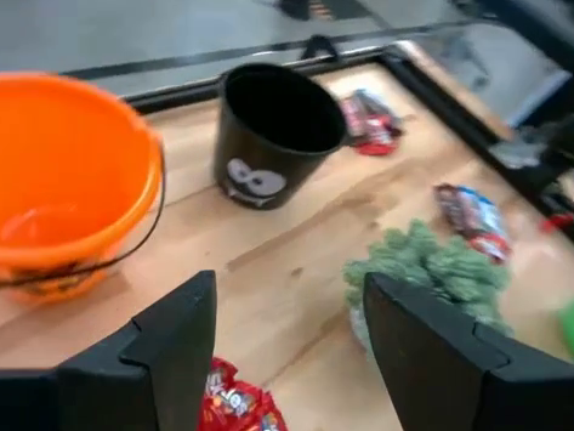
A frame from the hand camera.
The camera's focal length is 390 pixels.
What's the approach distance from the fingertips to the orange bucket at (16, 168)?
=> 0.238 m
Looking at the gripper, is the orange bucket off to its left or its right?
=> left
